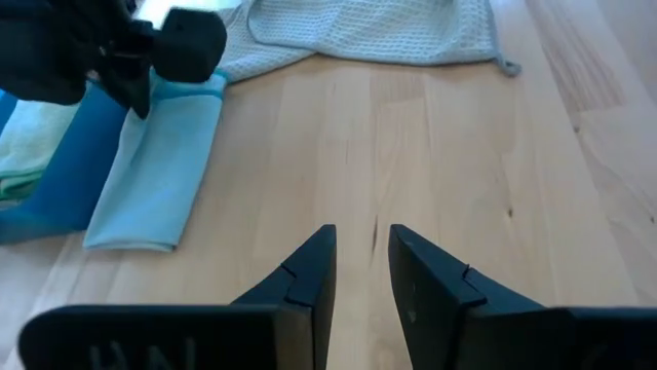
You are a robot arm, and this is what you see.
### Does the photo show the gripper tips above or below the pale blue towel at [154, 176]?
below

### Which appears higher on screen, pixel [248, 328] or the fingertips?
the fingertips

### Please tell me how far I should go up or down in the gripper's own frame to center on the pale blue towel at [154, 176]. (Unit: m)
0.040 down

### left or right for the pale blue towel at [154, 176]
left

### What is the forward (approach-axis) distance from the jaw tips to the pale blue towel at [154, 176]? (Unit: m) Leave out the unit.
0.200

